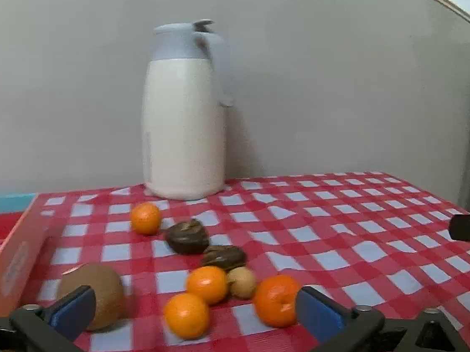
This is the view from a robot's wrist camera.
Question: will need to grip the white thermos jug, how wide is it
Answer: About 12.3 centimetres across.

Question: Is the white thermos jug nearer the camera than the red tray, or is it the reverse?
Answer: Going with the red tray.

